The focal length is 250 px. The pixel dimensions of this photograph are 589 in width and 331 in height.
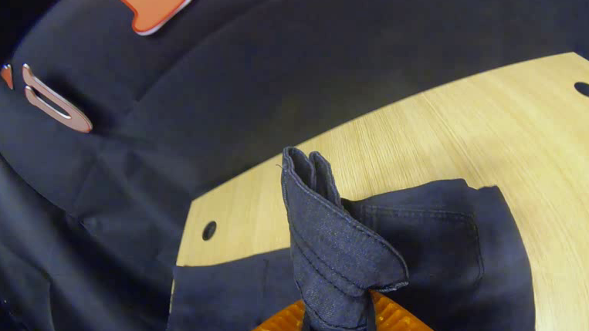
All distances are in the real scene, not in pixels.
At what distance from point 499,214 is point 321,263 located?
0.655 ft

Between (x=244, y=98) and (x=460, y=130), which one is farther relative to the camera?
(x=244, y=98)

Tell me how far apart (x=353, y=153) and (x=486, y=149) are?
0.229m

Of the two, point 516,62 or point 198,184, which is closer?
point 516,62

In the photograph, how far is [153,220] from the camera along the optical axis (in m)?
0.766

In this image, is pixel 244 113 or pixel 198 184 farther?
pixel 198 184

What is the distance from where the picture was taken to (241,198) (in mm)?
567

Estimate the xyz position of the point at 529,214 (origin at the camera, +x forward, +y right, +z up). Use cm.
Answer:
(18.4, 27.2, -5.5)

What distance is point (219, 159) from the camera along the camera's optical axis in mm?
574

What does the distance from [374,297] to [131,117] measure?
1.799ft

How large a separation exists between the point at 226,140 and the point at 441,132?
0.418 metres

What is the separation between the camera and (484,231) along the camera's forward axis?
181 mm

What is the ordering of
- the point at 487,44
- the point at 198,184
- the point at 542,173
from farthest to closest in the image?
the point at 198,184 > the point at 487,44 > the point at 542,173

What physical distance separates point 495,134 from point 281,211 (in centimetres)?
39.9

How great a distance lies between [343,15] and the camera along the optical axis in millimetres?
290

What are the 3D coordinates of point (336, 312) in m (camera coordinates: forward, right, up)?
(0.107, 0.020, -0.088)

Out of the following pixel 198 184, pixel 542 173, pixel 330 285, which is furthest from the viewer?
pixel 198 184

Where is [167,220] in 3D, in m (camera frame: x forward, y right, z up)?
(0.769, -0.453, -0.200)

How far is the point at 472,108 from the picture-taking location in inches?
13.32

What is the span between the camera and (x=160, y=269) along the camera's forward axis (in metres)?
0.683

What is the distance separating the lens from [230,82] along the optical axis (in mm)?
391

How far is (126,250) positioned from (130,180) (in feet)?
0.856

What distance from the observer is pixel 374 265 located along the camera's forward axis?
0.119 metres
